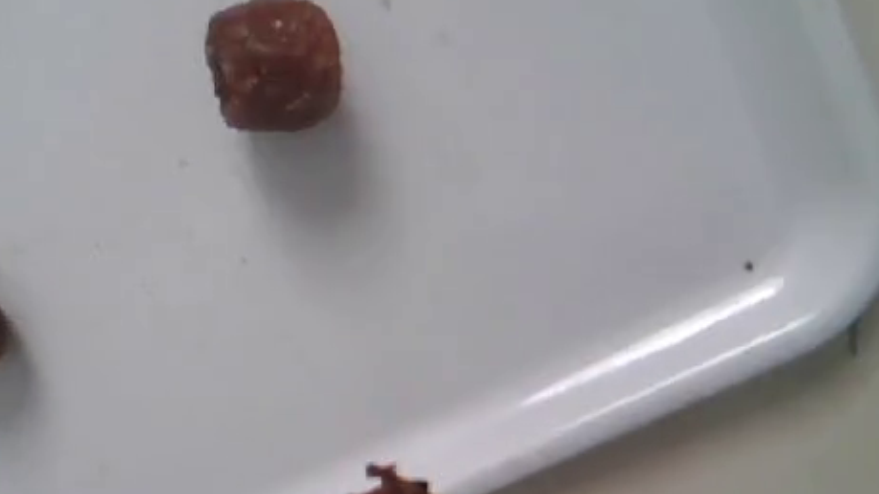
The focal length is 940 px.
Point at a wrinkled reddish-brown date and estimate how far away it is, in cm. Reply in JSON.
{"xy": [270, 46], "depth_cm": 17.4}
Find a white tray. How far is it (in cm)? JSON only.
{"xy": [602, 190], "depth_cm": 20.0}
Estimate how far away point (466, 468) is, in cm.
21.5
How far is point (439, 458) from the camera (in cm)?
21.6
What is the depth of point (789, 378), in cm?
20.7
